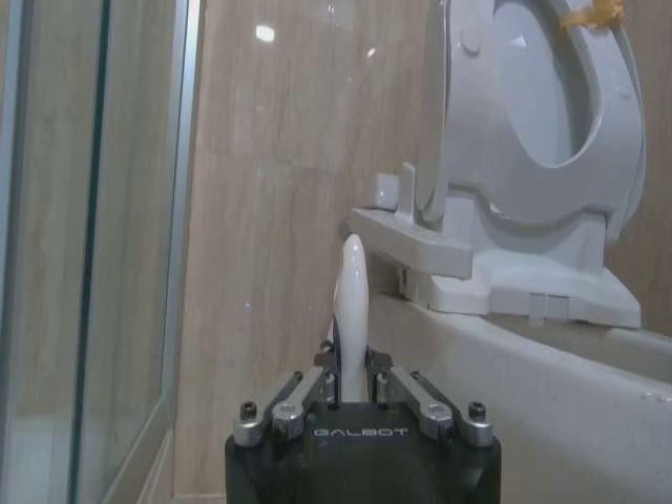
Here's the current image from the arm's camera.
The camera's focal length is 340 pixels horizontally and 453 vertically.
The estimated depth of the spot at (227, 299) from the camera is 690 mm.
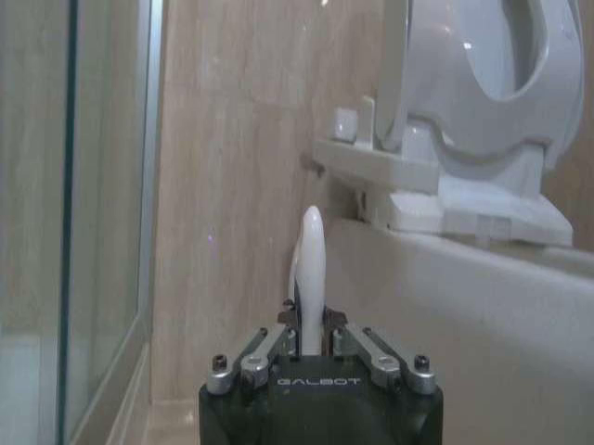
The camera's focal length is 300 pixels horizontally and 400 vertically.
The estimated depth of the spot at (141, 374) from the camera is 606 mm.
